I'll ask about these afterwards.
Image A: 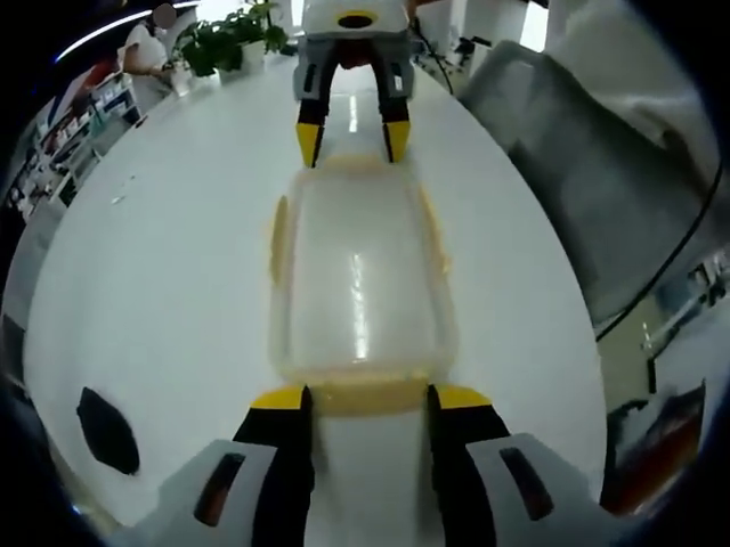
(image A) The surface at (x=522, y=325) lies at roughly 14.6 cm from the camera.
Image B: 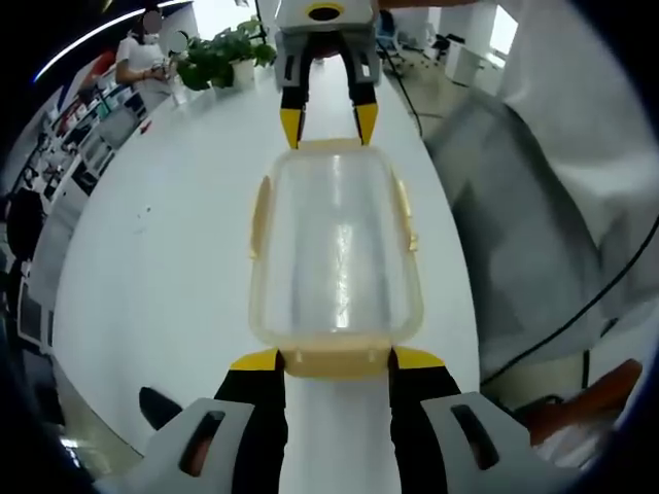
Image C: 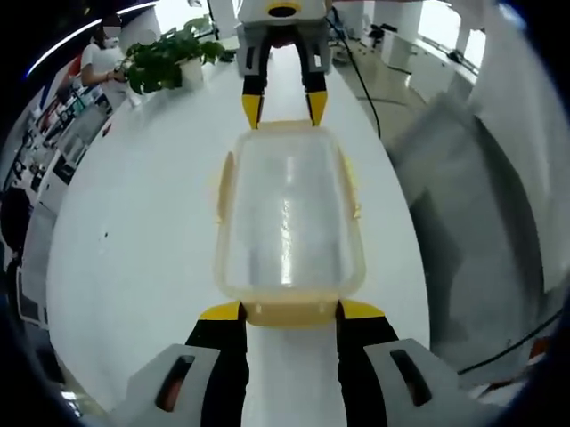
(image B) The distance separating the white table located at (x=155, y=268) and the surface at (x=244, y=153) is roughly 28.0 cm.
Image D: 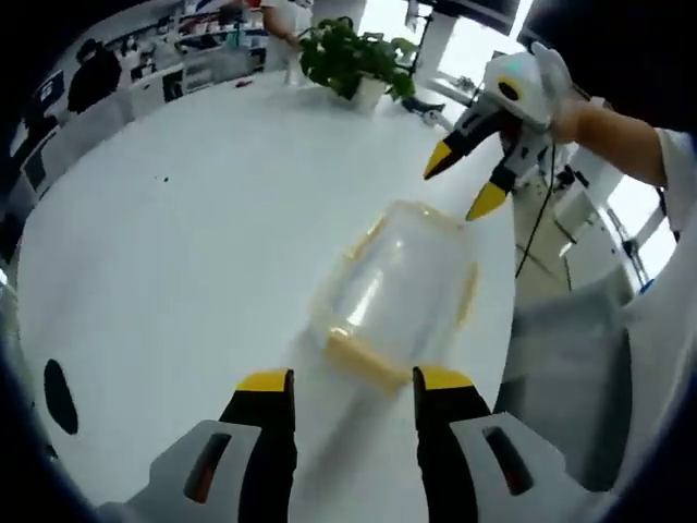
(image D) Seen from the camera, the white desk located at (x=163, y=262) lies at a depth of 21.0 cm.
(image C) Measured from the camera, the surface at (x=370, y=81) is 195.9 cm away.
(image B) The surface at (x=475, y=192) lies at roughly 30.9 cm from the camera.
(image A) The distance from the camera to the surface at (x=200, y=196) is 20.3 cm.
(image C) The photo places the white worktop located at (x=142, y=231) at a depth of 26.4 cm.
